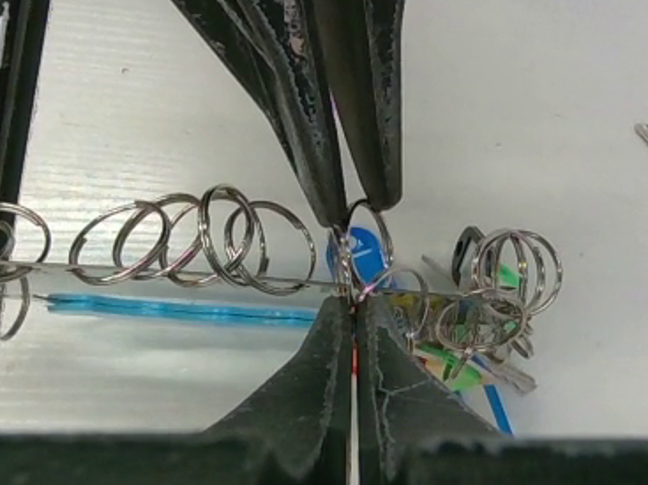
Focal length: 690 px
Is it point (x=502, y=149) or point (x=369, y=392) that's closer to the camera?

Point (x=369, y=392)

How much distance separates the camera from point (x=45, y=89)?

0.279 m

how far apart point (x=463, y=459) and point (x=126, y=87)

0.274 m

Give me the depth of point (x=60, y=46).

0.283 m

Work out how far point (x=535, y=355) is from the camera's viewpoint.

0.271 m

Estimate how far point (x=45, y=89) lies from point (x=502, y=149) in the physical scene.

0.189 m

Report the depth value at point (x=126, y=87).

0.282 m

